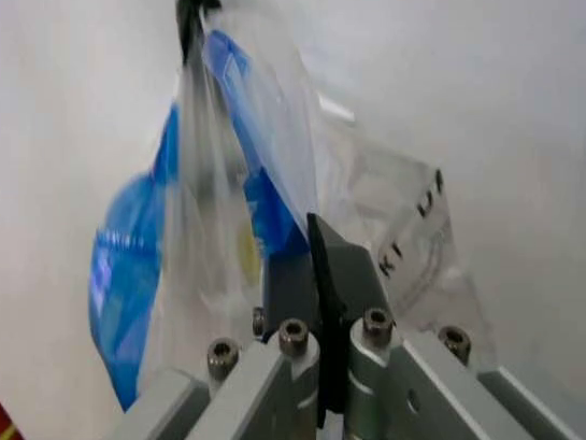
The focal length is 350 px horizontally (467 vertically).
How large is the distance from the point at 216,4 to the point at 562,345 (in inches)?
21.82

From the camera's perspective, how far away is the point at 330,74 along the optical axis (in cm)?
41.9

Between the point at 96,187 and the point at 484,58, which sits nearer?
the point at 484,58

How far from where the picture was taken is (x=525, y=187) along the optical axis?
0.426 metres

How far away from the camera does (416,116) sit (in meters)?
0.419

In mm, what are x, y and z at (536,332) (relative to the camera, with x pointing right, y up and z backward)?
(329, -115, -485)

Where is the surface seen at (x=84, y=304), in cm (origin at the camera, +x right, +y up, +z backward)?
(-37.8, -11.5, -60.2)

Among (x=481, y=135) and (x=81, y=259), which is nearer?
(x=481, y=135)

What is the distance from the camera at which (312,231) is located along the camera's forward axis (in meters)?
0.128

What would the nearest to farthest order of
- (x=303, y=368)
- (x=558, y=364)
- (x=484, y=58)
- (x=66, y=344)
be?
(x=303, y=368)
(x=484, y=58)
(x=558, y=364)
(x=66, y=344)

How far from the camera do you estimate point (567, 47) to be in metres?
0.375

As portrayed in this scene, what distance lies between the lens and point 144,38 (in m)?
0.438

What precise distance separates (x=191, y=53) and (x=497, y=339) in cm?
49.4

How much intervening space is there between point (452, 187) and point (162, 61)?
0.382 meters

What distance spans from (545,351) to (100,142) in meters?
0.668

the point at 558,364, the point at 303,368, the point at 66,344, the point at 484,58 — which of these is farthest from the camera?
the point at 66,344

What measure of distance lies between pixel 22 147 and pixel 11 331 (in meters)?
0.343

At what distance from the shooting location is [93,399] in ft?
2.299

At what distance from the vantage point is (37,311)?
64.2cm

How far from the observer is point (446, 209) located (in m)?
0.448

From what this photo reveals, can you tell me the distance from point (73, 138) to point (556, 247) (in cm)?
66.4

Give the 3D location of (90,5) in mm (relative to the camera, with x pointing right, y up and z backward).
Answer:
(-259, 206, -436)

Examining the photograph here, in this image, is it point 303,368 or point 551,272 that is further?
point 551,272
